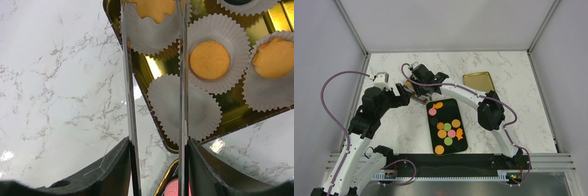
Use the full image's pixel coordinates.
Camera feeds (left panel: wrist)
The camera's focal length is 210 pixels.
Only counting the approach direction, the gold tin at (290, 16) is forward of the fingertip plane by 0.133 m.
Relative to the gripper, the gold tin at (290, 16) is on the right.
